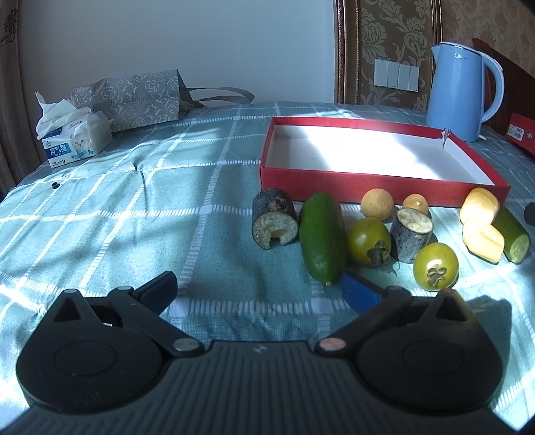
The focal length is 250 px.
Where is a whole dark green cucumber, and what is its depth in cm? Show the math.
Pixel: (322, 231)
Edge pixels: (300, 242), (345, 236)
Span in pixels = √((345 − 300)² + (242 − 236)²) = 45 px
Physical span ≈ 3.1 cm
Depth = focal length × physical span / span in pixels = 250 × 3.1 / 45 = 17.2 cm
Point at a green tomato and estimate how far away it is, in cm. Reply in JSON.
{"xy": [435, 268], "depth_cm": 12.8}
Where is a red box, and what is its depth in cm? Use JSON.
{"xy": [342, 157], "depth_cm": 30.6}
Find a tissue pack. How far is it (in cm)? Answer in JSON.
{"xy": [82, 138], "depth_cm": 36.5}
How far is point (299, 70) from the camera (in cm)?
66.8
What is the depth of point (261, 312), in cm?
14.0
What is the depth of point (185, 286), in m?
0.157
